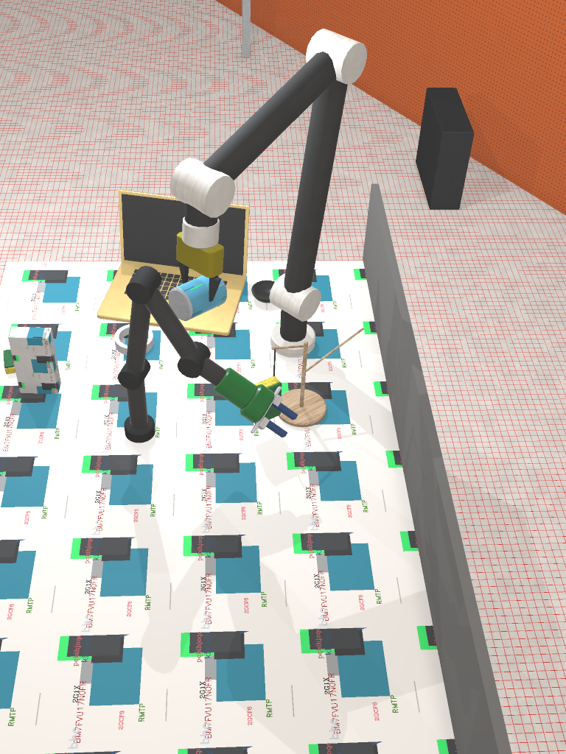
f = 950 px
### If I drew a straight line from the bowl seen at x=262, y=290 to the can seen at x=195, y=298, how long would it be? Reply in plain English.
Somewhere around 2.1ft.

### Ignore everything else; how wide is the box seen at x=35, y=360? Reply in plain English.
I'd put it at 0.3ft.

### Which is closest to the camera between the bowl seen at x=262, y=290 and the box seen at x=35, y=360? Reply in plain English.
The closer one is the box.

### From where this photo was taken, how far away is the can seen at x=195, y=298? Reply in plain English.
Estimated at 6.5ft.

